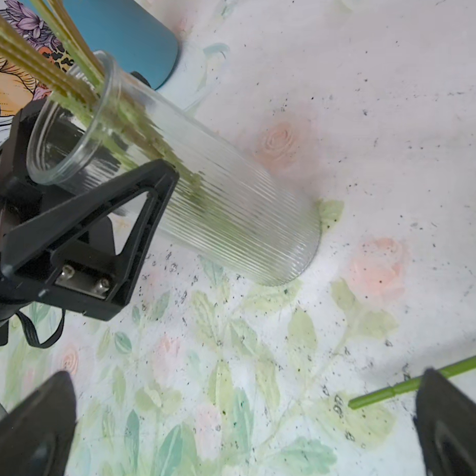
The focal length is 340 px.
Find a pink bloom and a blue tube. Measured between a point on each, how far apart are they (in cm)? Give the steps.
Pink bloom: pixel (375, 273), depth: about 25.3 cm
Blue tube: pixel (115, 25), depth: about 43.2 cm
Offset across the image: about 35.8 cm
Depth offset = 43.2 - 25.3 = 17.9 cm
Total distance = sqrt(offset across the image^2 + depth offset^2) = sqrt(35.8^2 + 17.9^2) = 40.0 cm
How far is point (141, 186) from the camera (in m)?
0.157
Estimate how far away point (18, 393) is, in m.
0.475
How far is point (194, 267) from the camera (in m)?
0.359
